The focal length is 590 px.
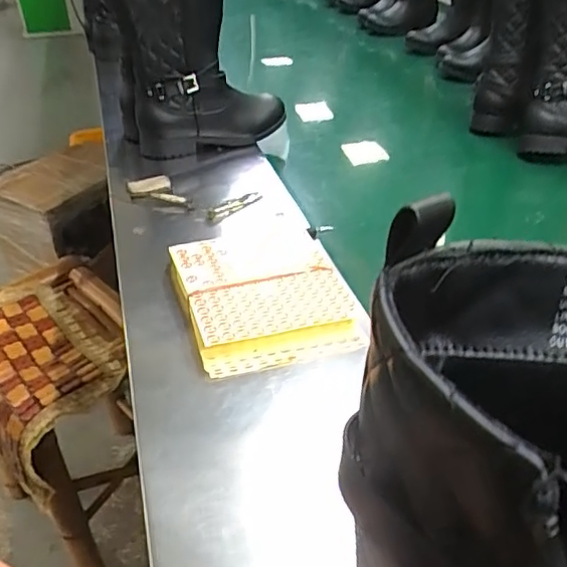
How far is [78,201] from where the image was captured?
1261 millimetres

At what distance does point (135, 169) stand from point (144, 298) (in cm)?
40.0

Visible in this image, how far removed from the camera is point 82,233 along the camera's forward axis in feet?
4.905

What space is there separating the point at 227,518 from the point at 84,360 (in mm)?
549

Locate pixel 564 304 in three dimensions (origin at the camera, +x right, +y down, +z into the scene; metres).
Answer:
(0.076, 0.006, 0.161)

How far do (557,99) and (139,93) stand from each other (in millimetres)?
668

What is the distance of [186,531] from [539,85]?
89.6 cm

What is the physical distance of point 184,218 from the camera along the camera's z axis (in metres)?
0.778

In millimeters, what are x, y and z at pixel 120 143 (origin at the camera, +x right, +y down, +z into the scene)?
(-284, -243, 1018)

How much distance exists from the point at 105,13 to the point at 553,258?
1372 millimetres

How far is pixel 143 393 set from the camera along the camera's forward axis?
1.705 feet

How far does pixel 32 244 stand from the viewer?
135.0 centimetres

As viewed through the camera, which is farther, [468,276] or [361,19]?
[361,19]

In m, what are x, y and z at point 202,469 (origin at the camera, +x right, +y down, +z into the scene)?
(-0.062, 0.144, 0.446)

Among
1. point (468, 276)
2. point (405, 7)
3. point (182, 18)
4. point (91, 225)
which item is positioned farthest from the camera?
point (405, 7)

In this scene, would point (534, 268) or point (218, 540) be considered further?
point (218, 540)

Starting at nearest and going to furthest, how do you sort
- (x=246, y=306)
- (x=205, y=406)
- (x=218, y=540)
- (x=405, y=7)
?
(x=218, y=540) < (x=205, y=406) < (x=246, y=306) < (x=405, y=7)

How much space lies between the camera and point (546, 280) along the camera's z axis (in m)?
0.158

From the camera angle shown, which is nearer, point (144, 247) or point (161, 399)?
point (161, 399)

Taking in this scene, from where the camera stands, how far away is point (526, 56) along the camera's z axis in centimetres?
104.5

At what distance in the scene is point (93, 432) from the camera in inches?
55.66

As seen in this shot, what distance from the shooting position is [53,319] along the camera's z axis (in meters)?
1.003

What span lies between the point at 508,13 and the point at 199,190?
0.622 meters
